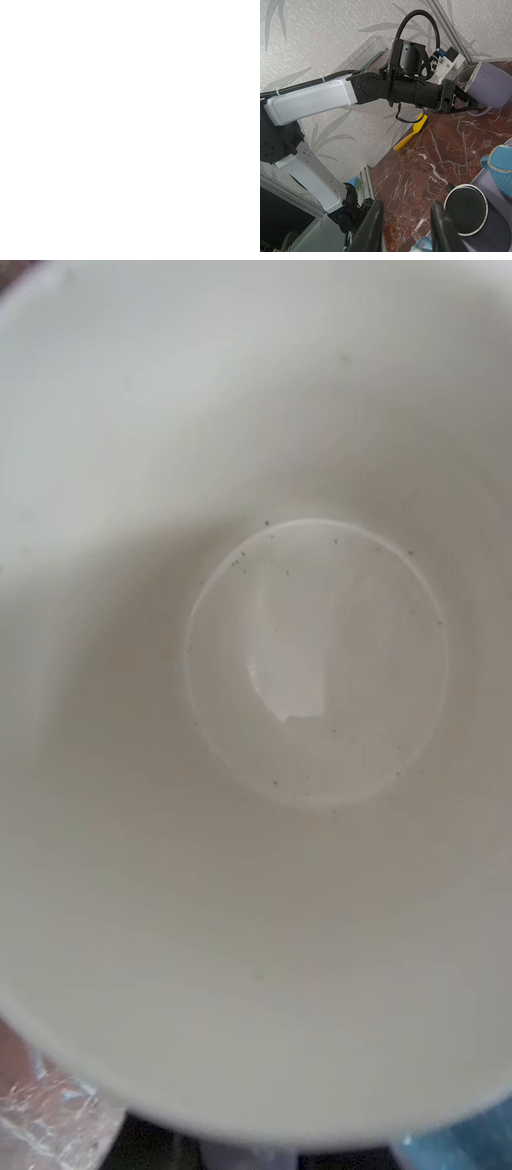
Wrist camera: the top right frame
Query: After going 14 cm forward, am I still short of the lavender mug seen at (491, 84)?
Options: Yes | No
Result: Yes
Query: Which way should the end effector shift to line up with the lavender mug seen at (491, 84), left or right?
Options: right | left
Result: right
